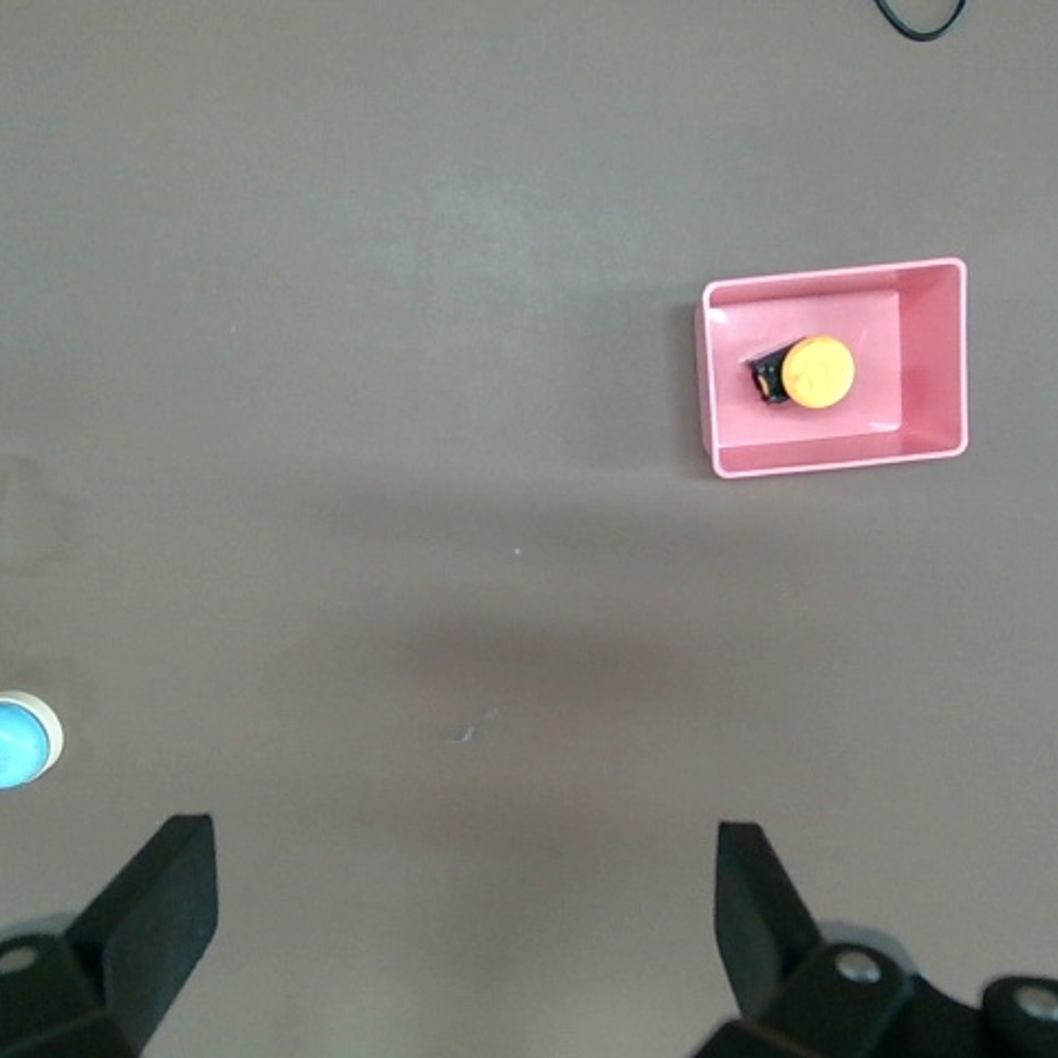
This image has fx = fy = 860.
### Is the yellow button at pixel (816,373) narrow enough for a 90 mm grip?
A) Yes B) No
A

### Determine whether the yellow button at pixel (816,373) must move left or right to become horizontally centred in the image.
A) left B) right
A

